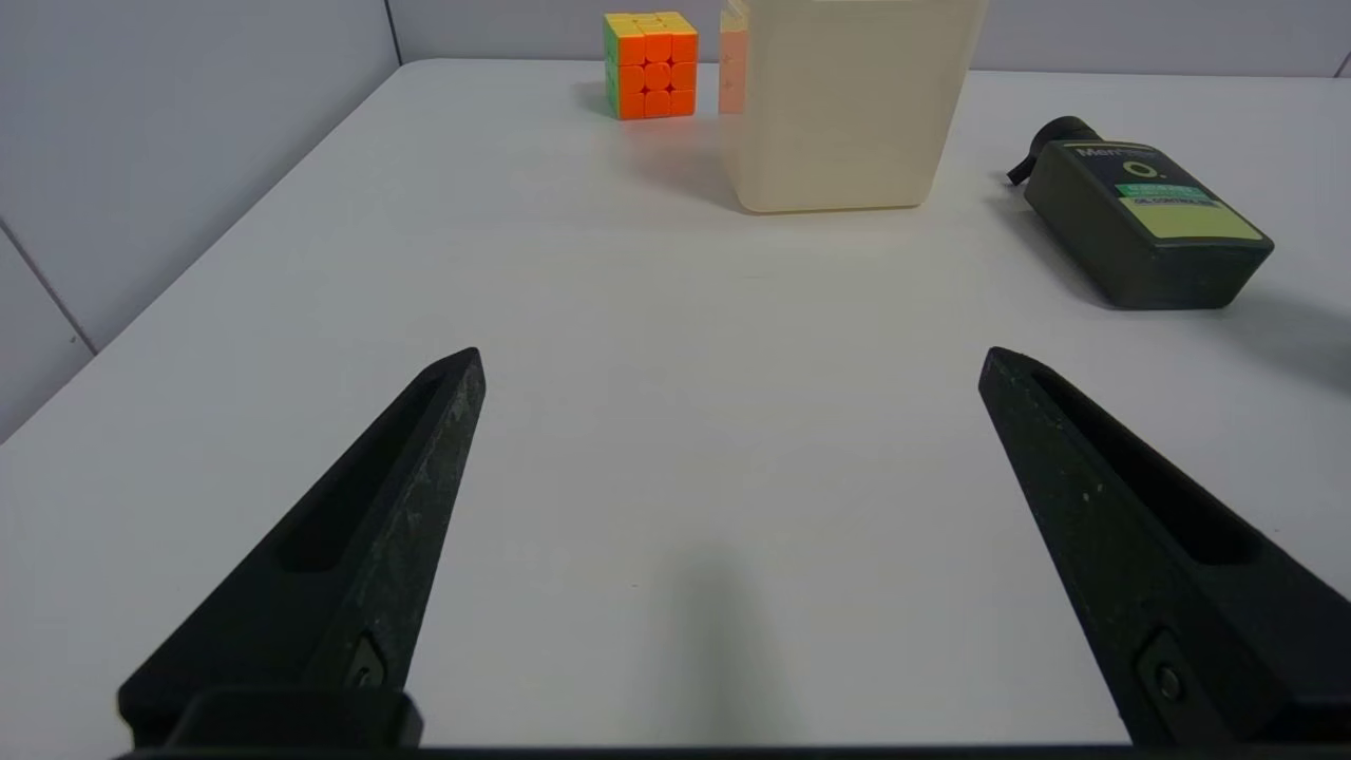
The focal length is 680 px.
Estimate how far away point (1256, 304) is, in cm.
31.8
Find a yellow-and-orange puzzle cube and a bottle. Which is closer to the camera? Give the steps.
Yellow-and-orange puzzle cube: pixel (649, 38), depth ~ 44.5 cm
Bottle: pixel (1156, 239), depth ~ 29.0 cm
Compare the depths: 29.0 < 44.5
Answer: bottle
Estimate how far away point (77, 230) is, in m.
0.283
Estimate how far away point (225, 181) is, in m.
0.375
